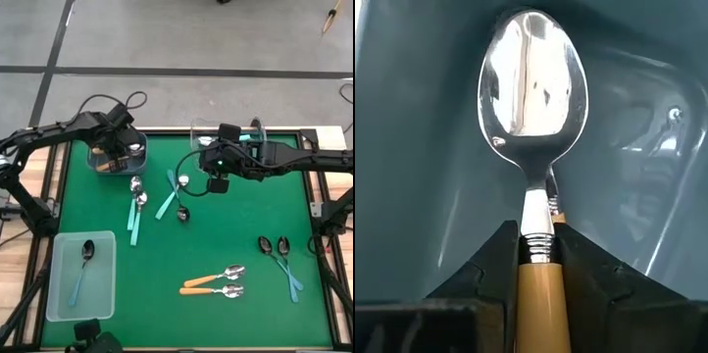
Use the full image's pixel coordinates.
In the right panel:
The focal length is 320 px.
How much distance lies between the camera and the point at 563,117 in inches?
4.46

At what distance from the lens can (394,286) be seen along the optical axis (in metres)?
0.15

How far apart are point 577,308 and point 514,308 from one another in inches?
0.65

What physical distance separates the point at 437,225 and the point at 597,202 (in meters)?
0.09

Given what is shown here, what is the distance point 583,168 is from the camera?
0.16 meters

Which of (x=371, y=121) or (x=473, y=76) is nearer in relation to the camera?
(x=371, y=121)

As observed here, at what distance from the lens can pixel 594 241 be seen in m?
0.17

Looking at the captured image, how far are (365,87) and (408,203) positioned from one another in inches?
2.39

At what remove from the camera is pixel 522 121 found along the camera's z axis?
0.370 ft

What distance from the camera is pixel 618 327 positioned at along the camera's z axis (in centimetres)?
5.8

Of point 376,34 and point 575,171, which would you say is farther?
point 575,171

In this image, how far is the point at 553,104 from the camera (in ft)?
0.37

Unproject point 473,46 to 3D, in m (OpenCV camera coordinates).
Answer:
(-0.026, -0.058, 0.139)

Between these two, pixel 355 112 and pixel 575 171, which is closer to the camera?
pixel 355 112

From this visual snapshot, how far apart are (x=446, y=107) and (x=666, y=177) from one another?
0.360ft

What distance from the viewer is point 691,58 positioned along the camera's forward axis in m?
0.14

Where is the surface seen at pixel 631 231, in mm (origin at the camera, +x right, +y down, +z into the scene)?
(50, 28, 165)
